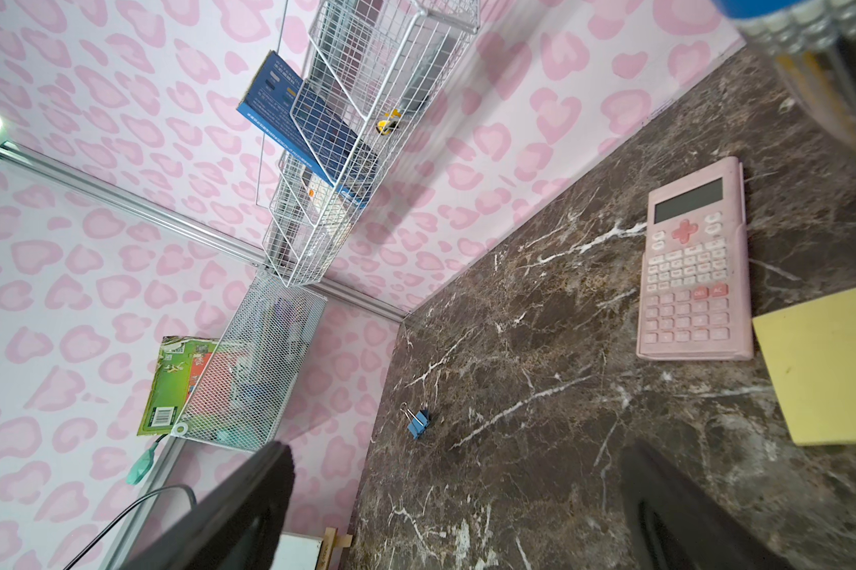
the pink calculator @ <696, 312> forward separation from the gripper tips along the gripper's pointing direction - 6 inches
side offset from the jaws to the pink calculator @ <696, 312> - right by 7 inches
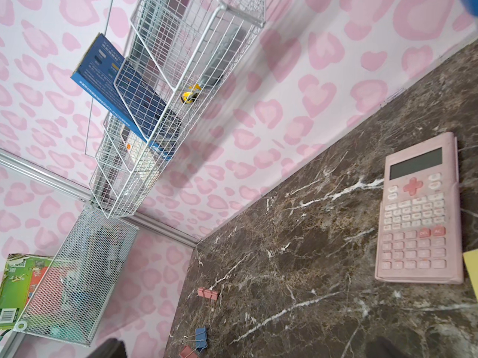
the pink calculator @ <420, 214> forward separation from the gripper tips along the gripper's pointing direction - 7 inches
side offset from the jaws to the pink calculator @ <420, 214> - right by 8 inches
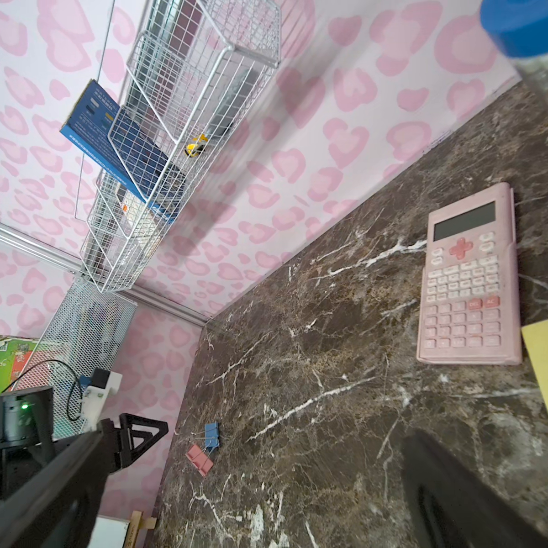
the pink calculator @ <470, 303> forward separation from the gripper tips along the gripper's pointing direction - 7 inches
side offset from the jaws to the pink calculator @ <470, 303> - right by 8 inches
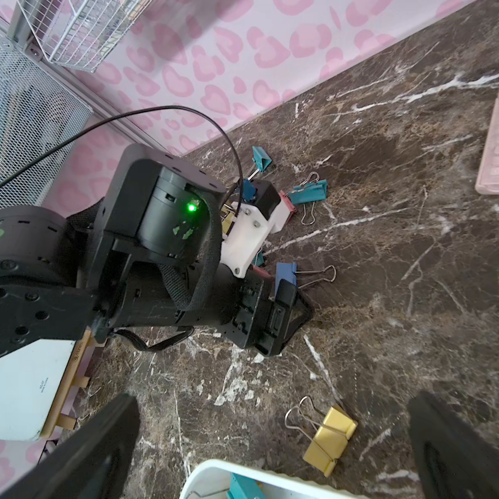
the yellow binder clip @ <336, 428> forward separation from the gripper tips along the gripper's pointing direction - 4 inches
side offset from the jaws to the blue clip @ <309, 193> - right by 2 inches
